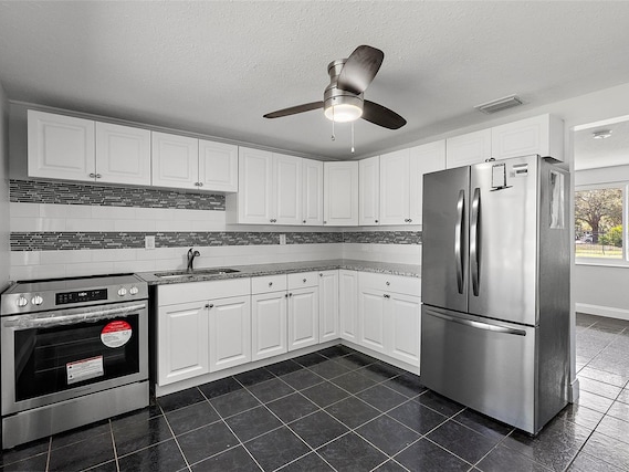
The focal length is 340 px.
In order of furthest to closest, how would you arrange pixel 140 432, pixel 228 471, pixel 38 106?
pixel 38 106, pixel 140 432, pixel 228 471

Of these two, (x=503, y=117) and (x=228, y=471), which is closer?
(x=228, y=471)

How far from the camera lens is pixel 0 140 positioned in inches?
91.3

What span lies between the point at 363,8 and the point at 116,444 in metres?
2.80

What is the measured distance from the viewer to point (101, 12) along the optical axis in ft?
5.17

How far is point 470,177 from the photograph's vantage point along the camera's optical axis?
253cm

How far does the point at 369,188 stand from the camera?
3904 millimetres

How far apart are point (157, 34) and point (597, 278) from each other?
261 inches

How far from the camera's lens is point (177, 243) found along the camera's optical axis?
337 centimetres

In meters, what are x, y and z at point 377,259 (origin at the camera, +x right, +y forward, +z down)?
(0.80, 4.31, 0.29)

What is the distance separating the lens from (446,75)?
223 centimetres

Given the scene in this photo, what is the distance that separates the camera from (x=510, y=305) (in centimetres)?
230

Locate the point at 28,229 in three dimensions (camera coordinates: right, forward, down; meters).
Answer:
(-2.27, 2.67, -0.05)

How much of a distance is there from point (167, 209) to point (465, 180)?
2.69m

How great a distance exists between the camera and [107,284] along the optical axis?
2429 mm

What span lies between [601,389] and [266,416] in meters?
2.78

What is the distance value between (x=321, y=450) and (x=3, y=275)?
2.46m

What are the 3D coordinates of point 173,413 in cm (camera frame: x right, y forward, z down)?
(-102, 245, 129)

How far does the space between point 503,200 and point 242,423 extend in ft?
7.73

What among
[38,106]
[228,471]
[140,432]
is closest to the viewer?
[228,471]

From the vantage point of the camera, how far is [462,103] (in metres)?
2.70

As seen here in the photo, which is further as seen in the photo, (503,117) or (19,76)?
(503,117)

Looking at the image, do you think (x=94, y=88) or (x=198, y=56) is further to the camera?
(x=94, y=88)
